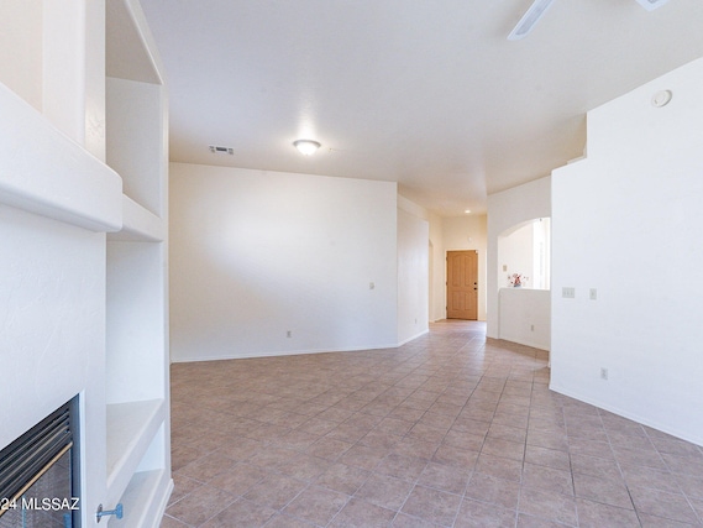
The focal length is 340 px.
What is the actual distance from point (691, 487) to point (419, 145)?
12.7 feet

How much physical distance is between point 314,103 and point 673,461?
4.06 meters

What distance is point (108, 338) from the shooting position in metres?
1.92

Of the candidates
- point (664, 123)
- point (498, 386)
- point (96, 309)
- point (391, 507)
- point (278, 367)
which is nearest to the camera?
point (96, 309)

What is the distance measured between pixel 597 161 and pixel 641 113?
0.51 m

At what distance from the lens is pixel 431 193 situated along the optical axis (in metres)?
6.94

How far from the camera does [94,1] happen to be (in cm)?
110

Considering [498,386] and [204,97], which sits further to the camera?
[498,386]

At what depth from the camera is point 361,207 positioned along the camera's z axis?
5.94 m

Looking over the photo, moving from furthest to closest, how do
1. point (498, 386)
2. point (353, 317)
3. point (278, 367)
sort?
point (353, 317) > point (278, 367) > point (498, 386)

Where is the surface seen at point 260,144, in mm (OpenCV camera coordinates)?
(-1152, -1524, 4381)

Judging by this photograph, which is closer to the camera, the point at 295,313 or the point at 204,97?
the point at 204,97

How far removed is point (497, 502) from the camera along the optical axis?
76.4 inches

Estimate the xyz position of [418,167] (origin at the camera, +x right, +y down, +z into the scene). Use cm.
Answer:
(104, -149, 521)

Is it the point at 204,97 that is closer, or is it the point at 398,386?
the point at 204,97

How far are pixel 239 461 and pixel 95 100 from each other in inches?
92.5

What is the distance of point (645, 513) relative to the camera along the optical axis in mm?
1804

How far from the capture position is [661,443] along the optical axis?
2.54m

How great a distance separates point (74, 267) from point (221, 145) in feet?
12.8

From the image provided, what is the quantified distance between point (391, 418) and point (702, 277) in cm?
275

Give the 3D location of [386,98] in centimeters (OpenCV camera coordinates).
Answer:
(33, -154, 315)

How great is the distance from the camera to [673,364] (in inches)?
104

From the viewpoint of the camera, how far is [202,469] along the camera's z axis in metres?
2.38
